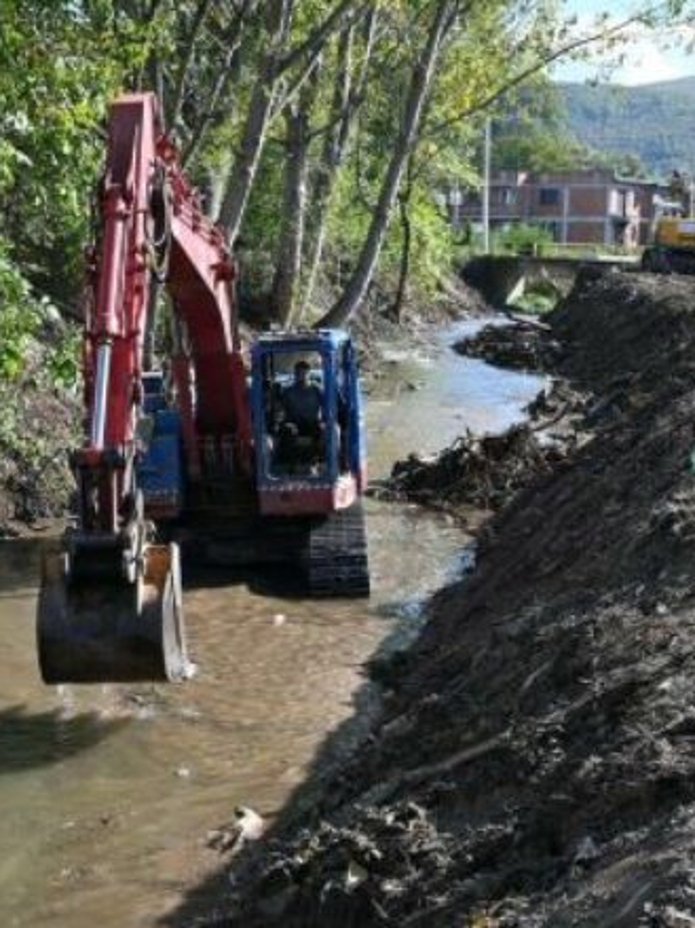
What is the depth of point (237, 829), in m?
8.33
